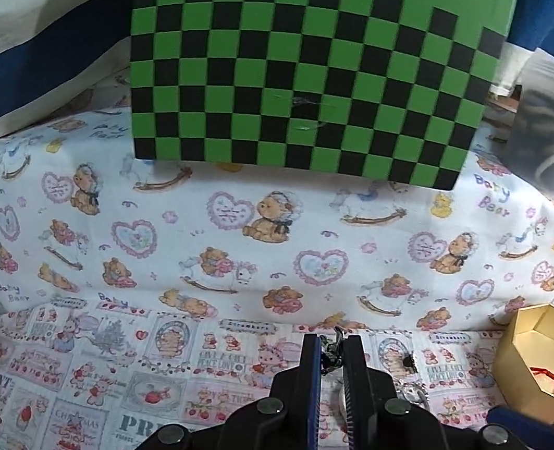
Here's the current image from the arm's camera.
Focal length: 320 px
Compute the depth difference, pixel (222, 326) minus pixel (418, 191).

About 6.0 centimeters

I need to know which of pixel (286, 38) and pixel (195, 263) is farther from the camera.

Pixel (195, 263)

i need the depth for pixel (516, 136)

About 20.3 centimeters

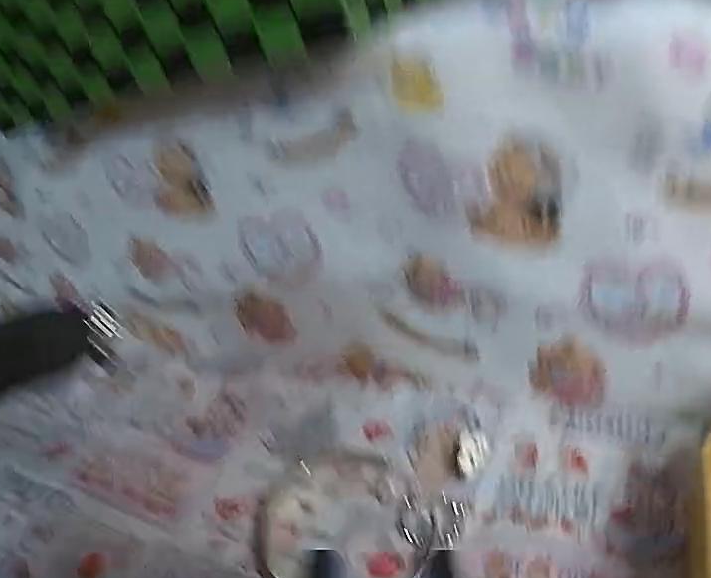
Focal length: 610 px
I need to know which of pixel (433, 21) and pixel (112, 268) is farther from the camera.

Pixel (112, 268)

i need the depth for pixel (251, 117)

About 20.5 centimeters

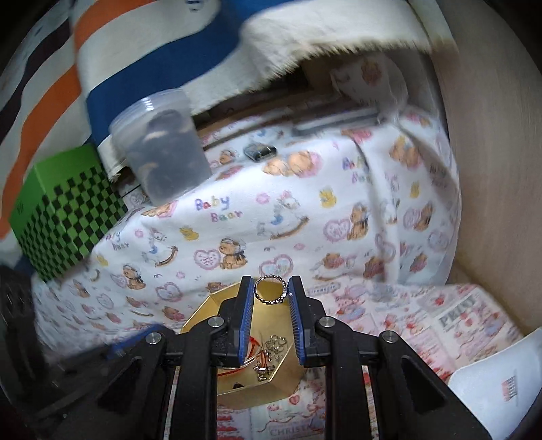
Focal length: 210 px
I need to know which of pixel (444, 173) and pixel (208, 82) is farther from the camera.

Pixel (208, 82)

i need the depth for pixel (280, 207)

About 17.3 centimeters

